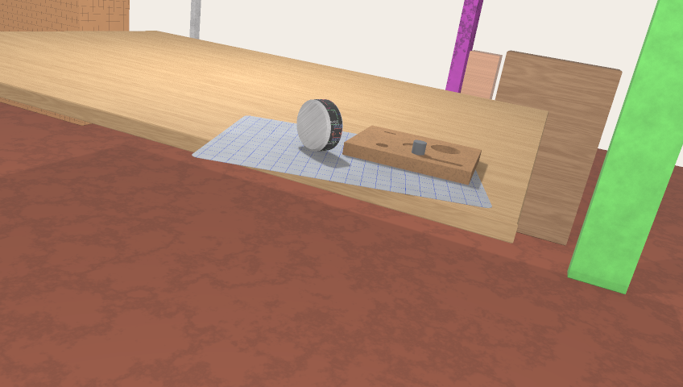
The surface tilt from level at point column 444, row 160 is 0 deg.
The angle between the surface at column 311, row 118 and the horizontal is 90 deg.
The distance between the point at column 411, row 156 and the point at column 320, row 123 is 16 cm.
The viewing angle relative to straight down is 70 deg.
